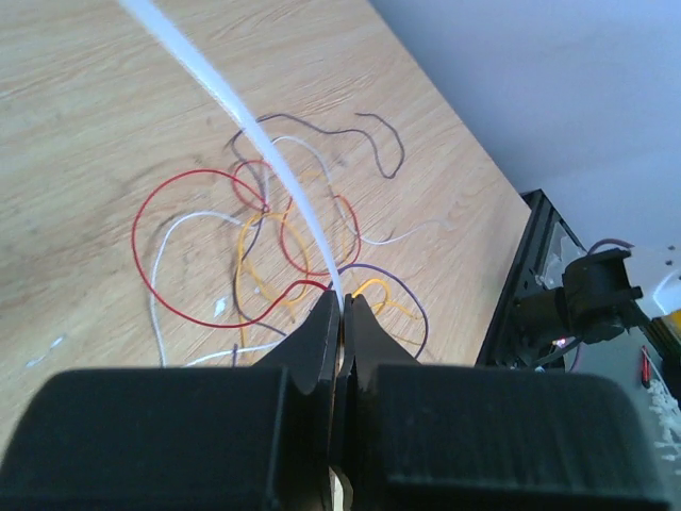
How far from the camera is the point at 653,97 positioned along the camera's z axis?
59.7 centimetres

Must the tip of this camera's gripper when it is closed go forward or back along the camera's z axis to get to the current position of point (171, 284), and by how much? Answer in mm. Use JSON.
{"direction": "forward", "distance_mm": 155}

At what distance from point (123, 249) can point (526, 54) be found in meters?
0.647

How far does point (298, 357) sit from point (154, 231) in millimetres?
263

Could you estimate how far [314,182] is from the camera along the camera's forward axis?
43.1cm

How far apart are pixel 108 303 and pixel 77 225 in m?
0.059

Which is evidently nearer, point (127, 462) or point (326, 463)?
point (127, 462)

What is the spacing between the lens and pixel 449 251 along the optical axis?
52.9 cm

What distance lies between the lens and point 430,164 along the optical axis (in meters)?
0.575

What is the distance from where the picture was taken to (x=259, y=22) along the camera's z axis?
1.539 ft

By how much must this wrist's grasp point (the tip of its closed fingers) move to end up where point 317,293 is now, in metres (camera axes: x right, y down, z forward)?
(-0.015, 0.015, 0.232)

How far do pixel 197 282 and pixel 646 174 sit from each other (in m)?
0.707

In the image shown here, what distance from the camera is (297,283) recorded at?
37.2 cm

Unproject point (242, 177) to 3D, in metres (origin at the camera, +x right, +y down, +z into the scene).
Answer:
(-0.090, -0.072, 0.378)

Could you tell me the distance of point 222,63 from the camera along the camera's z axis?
0.415 metres

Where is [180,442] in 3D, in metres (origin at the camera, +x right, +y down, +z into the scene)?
(-0.012, 0.014, 0.031)

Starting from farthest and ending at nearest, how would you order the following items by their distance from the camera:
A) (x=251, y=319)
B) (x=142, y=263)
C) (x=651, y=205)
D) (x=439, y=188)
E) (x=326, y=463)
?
(x=651, y=205) → (x=439, y=188) → (x=251, y=319) → (x=142, y=263) → (x=326, y=463)

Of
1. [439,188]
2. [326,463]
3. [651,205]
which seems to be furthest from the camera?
[651,205]

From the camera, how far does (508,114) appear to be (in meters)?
0.713

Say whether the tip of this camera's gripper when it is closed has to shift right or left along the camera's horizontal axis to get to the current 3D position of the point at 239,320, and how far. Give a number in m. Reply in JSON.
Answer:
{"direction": "left", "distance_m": 0.073}

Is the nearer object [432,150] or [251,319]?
[251,319]

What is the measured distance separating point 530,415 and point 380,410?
0.012 m

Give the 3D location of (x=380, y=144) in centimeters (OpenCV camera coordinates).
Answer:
(5.0, -14.1, 52.4)

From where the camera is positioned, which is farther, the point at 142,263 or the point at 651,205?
the point at 651,205

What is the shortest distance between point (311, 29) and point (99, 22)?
25.9 centimetres

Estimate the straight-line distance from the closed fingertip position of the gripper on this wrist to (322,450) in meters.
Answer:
0.092

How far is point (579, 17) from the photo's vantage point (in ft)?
1.925
